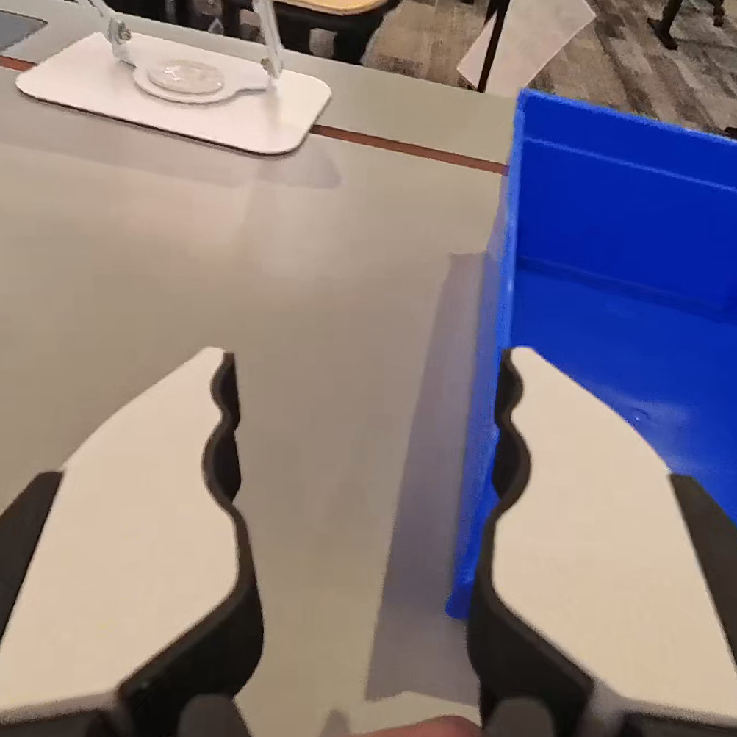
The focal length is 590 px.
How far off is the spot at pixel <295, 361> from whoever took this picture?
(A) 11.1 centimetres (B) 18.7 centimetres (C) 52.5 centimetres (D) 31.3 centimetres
D
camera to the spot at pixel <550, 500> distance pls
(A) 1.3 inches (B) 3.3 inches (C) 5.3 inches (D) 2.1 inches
B
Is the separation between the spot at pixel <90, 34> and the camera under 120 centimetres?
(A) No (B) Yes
B
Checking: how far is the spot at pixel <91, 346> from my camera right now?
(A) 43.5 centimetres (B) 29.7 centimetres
B
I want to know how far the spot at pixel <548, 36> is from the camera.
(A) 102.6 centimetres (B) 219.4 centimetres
B
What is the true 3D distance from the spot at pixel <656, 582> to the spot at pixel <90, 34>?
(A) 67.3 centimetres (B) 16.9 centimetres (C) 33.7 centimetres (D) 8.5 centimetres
A
